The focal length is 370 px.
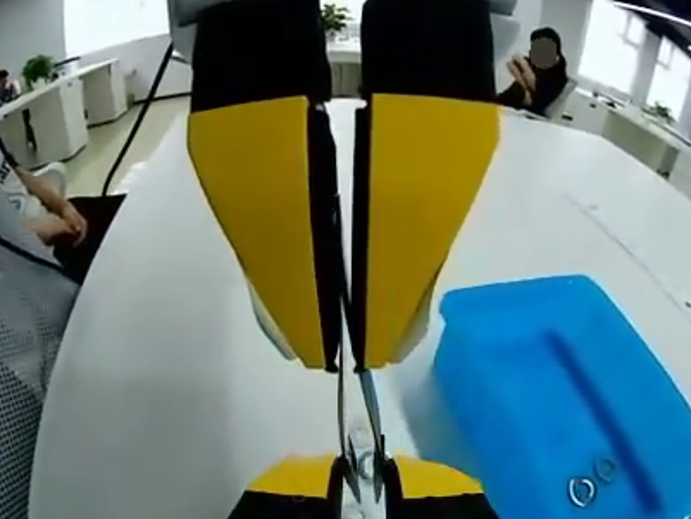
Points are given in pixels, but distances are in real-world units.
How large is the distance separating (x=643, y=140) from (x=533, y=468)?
10.332 ft

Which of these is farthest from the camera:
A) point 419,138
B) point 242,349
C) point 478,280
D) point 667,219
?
point 667,219

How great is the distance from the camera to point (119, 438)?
0.507 feet

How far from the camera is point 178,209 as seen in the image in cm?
34.4

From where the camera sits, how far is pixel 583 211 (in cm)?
42.1

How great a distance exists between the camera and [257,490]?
7.7cm

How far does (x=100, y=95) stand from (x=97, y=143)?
0.800 m

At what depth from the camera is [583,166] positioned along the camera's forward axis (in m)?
0.586

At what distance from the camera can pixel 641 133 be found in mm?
2034

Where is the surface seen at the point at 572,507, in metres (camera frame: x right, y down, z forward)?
(0.119, 0.129, 0.131)

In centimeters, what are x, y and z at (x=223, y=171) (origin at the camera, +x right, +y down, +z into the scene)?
(-2.0, -1.5, 5.8)

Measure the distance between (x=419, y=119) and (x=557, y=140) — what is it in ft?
2.794

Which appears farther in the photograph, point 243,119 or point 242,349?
point 242,349

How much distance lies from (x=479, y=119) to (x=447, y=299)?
14.1cm

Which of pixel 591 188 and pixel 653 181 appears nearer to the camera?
pixel 591 188

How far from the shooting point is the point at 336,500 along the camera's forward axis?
3.10 inches

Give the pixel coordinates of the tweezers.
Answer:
[371,406]

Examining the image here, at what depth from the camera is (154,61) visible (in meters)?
3.458
